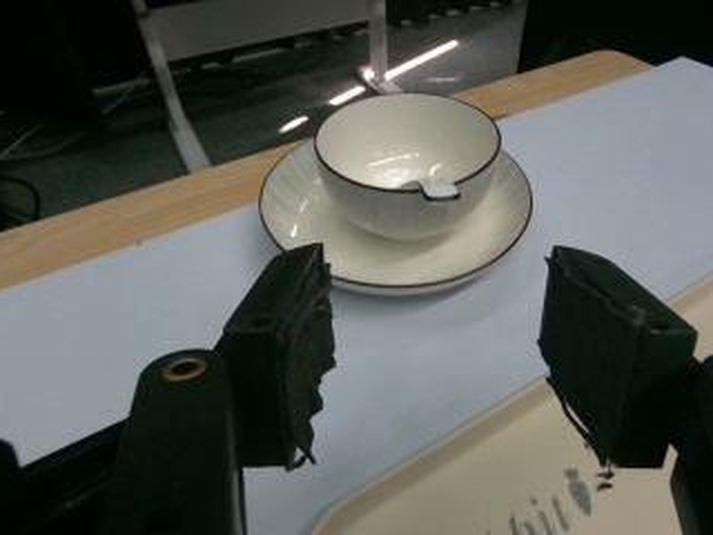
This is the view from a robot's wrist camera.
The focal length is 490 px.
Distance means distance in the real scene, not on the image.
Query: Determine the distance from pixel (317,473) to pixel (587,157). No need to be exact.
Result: They're about 33 centimetres apart.
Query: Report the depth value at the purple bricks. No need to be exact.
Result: I can't see the purple bricks here.
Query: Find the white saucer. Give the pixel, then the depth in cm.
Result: (500,219), 32 centimetres
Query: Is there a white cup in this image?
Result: Yep
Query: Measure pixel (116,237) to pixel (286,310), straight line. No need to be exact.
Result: Straight line: 35 centimetres.
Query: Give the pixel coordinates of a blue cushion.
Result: I can't tell, because I don't see any blue cushion.
